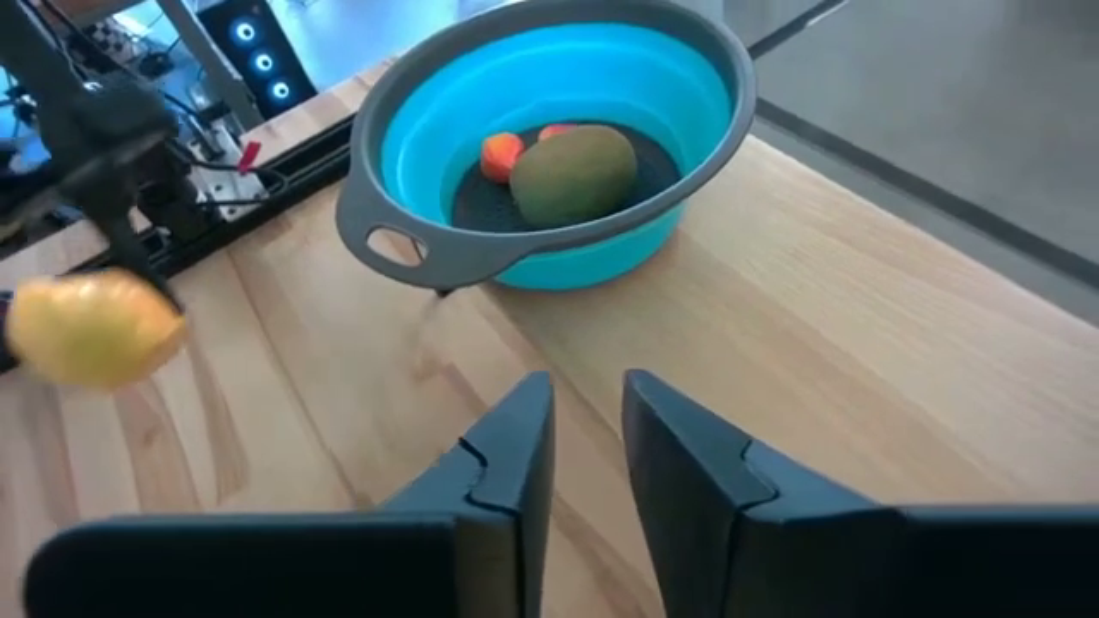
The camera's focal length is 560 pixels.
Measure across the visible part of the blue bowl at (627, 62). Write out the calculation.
Physical span ≈ 18.3 cm
Edges: (352, 145), (739, 145)
Span in pixels = 739 − 352 = 387 px
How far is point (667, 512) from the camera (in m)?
0.08
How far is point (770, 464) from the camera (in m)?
0.07
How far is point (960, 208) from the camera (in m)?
1.53
